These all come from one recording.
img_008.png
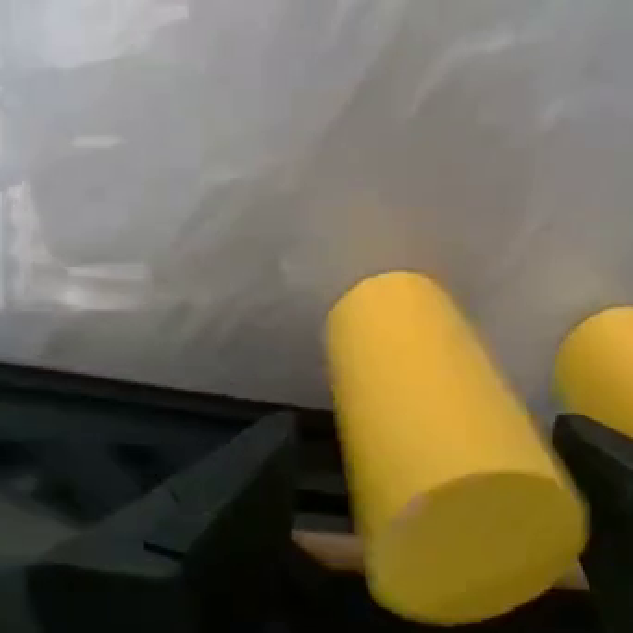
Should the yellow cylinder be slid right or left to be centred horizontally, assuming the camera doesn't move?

Left.

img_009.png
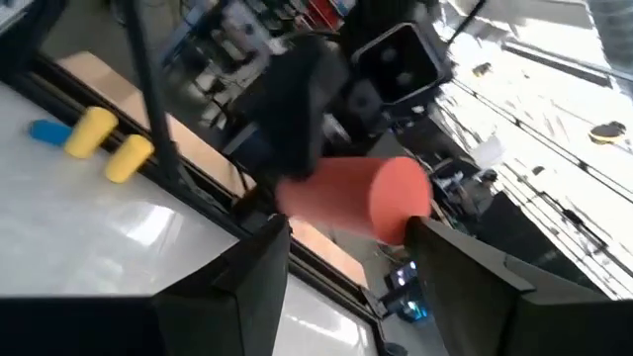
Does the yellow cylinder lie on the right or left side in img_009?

Left.

